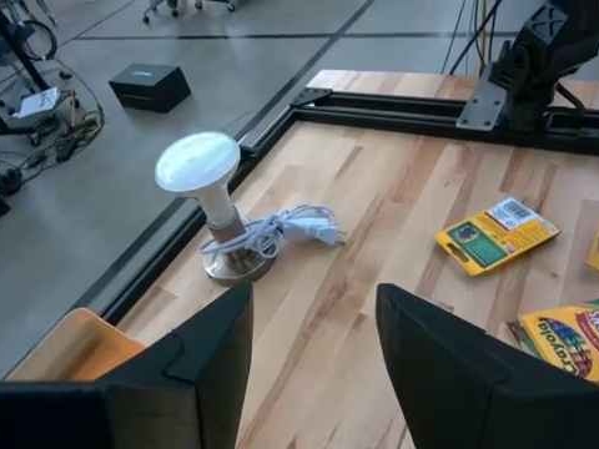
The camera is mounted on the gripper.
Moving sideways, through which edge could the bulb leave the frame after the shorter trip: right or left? Left.
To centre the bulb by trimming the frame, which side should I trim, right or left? Right.
